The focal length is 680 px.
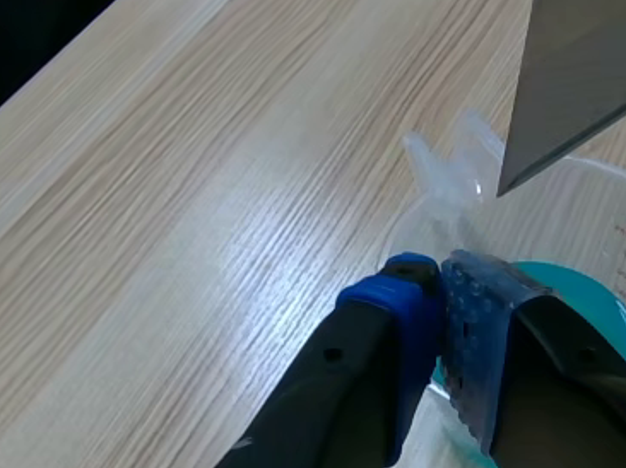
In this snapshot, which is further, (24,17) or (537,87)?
(24,17)

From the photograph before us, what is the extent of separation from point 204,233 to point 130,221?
40 mm

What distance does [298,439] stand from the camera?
0.244 ft

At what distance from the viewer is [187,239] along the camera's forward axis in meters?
0.332

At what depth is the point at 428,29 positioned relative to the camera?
1.269 ft

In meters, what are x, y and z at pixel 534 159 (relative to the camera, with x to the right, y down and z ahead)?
(0.040, -0.014, 0.119)

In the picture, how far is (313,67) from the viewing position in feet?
1.263

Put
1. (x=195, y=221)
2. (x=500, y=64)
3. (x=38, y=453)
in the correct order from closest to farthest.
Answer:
1. (x=38, y=453)
2. (x=195, y=221)
3. (x=500, y=64)

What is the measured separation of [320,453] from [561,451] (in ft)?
0.115

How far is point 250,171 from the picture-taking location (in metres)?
0.349

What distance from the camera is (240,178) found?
1.142ft

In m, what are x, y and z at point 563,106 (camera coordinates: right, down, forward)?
(0.043, -0.022, 0.111)

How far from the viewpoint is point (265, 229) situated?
32.7 cm

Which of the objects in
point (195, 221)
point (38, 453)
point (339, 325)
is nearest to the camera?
point (339, 325)

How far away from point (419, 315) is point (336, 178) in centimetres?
23.0

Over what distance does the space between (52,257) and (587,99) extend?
0.287 meters

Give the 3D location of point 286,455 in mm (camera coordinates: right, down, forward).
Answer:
(-3, 24, 72)

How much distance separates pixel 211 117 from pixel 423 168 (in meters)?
0.175

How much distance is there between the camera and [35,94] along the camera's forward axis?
413 mm

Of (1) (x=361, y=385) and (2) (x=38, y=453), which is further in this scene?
(2) (x=38, y=453)

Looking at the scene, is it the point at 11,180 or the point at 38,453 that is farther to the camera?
the point at 11,180

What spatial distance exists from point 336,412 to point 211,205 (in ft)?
0.884

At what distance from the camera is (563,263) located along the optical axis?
0.794 feet
